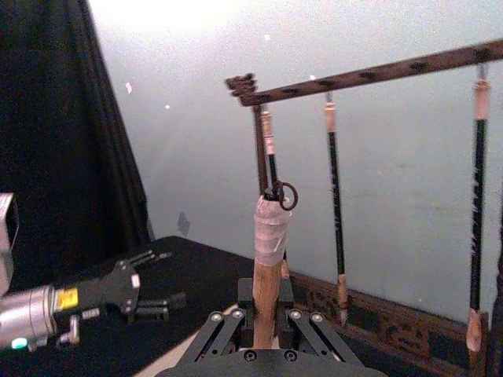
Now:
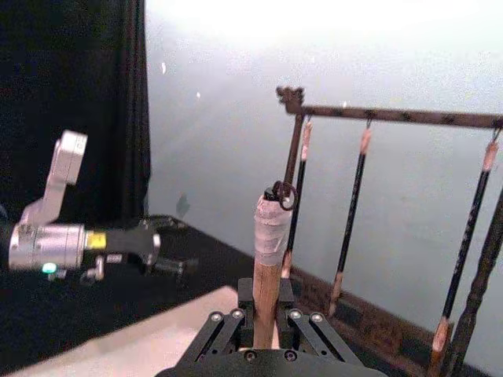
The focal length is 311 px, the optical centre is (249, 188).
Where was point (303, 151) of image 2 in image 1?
[268, 144]
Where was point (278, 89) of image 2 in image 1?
[227, 81]
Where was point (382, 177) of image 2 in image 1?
[373, 149]
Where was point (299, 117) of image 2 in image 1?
[256, 108]
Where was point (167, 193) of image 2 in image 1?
[165, 214]
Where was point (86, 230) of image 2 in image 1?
[54, 290]
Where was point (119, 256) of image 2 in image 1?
[96, 310]
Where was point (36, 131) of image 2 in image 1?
[19, 184]
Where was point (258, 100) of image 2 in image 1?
[226, 97]
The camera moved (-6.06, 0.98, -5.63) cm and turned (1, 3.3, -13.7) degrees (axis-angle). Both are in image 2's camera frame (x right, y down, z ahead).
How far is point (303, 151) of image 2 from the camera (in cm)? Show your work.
Match in image 1: (268, 144)
Lens distortion: small
With the camera's turn undone = (268, 144) rotated by (-1, -3.3, 13.7) degrees = (259, 153)
Disparity in x = 259 - 303 = -44 px
Pixels from centre = 259 - 249 = 10 px
Depth = (focal length * move right - pixels from centre * move ahead) / disparity = (311 * (-6.06) - 10 * (-5.63)) / (-44) = (-1884.66 - (-56.3)) / (-44) = -1828.36 / (-44) = 41.6 cm
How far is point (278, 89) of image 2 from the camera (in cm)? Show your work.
Match in image 1: (227, 81)
Lens distortion: small
With the camera's turn undone = (227, 81) rotated by (-1, -3.3, 13.7) degrees = (235, 82)
Disparity in x = 235 - 278 = -43 px
Pixels from centre = 235 - 249 = -14 px
Depth = (focal length * move right - pixels from centre * move ahead) / disparity = (311 * (-6.06) - (-14) * (-5.63)) / (-43) = (-1884.66 - 78.82) / (-43) = -1963.48 / (-43) = 45.7 cm
